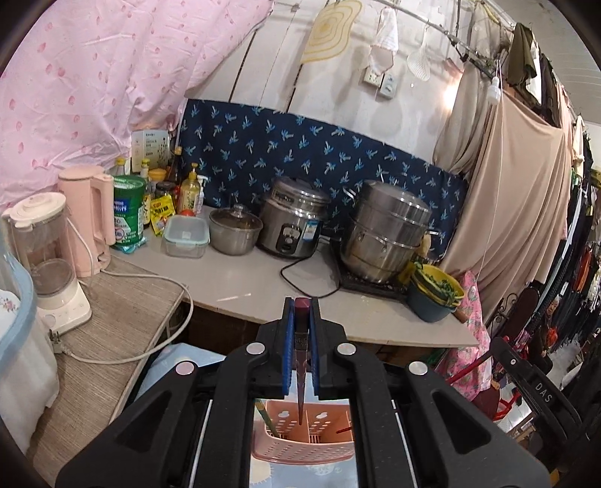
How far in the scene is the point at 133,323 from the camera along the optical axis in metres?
0.347

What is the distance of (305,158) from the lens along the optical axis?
949 millimetres

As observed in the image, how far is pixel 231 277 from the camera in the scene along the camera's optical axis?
25.59 inches

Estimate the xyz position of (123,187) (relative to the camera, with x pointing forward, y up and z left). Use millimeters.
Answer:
(472, 150, 475)

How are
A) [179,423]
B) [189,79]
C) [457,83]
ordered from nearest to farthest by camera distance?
[179,423]
[189,79]
[457,83]

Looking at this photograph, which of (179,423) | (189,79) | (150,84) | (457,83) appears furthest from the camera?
(457,83)

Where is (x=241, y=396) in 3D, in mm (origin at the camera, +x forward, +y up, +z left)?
(51, -41, 16)

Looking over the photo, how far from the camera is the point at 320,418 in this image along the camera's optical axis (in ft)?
0.930

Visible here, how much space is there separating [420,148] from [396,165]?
25.6 centimetres

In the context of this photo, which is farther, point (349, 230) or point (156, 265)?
point (349, 230)

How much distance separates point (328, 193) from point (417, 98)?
0.730m

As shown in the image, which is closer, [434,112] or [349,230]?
[349,230]

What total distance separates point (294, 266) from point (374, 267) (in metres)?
0.280

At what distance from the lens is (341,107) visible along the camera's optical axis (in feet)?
3.129

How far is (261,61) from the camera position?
2.756 ft

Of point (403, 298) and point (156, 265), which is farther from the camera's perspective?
point (403, 298)

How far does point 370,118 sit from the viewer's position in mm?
977

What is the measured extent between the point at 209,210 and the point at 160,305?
677 millimetres

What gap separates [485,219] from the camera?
2.937 ft

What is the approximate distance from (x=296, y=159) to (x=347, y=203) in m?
0.310

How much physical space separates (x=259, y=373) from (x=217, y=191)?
1.091 metres

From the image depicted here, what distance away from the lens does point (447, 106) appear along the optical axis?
93.1 cm

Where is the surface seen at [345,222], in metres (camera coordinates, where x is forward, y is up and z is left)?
(1.098, 0.102, -0.215)
